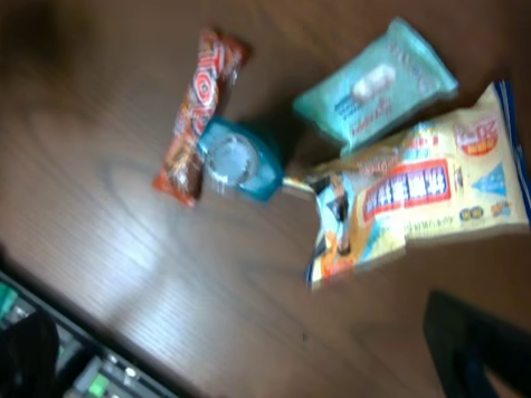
Hey, if I want the gripper to keep clear of the mint wipes pack, should it head down or up in the picture?
down
Must the yellow snack bag near column 420, row 197 go left or right to be in the horizontal centre of the picture?
left
Where is the red candy bar relative to the mint wipes pack in the image, left or right?
left
moving the gripper 10 centimeters forward: do the fingertips end up short of the mint wipes pack?
yes
Given the yellow snack bag near column 420, row 197, is the mint wipes pack down or up from it in the picture?
up
Would the fingertips end up short of the yellow snack bag near column 420, row 197 if the gripper moved forward exactly 40 centimeters?
no
